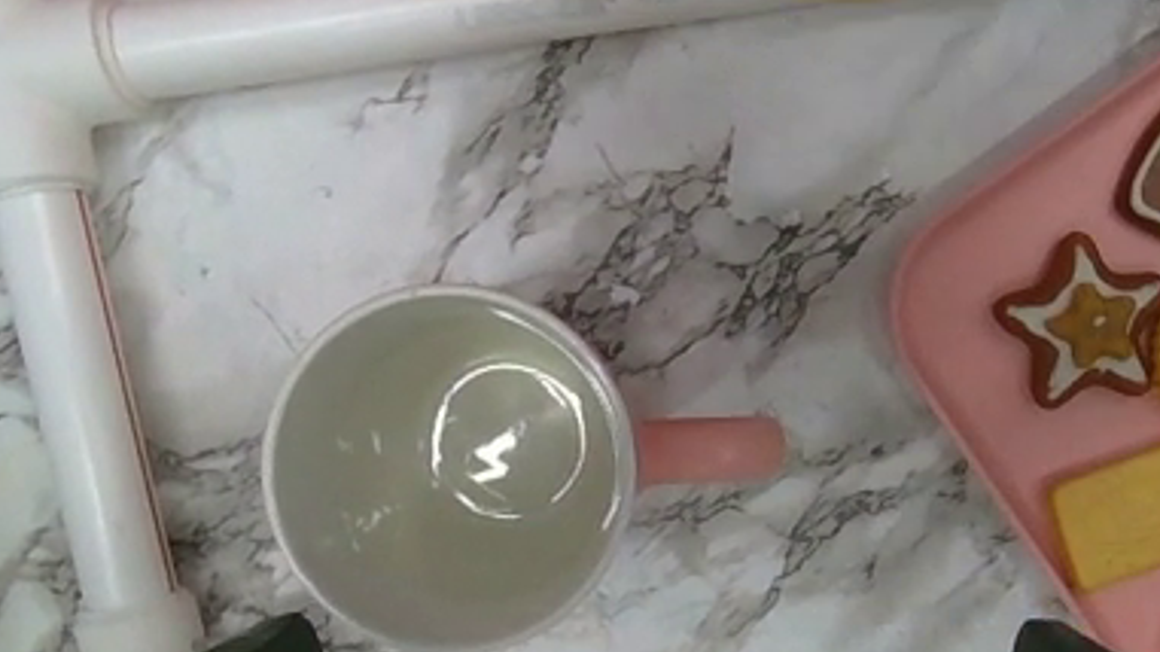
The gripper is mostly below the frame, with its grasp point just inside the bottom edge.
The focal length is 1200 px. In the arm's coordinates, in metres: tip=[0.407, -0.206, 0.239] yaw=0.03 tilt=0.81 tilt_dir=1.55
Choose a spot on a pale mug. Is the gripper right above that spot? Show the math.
Pale mug: pixel (458, 461)
Going straight down, the gripper lands at: (661, 507)
Error right in the image ~ -0.060 m
Error up in the image ~ 0.015 m
Image right, in the arm's axes = (cos(yaw), sin(yaw)) = (cos(0.03), sin(0.03)) = (1.000, 0.030)
Image up, in the arm's axes = (-sin(yaw), cos(yaw)) = (-0.030, 1.000)
Move = error right * image right + error up * image up = -0.060 * (1.000, 0.030) + 0.015 * (-0.030, 1.000) = (-0.060, 0.013) m
Goal = tip + move = (0.407, -0.206) + (-0.060, 0.013) = (0.347, -0.193) m
Length of the move = sqrt((-0.060)**2 + 0.013**2) = 0.061 m
Lined up (within 0.02 m)? 0.061 >= 0.02, so no
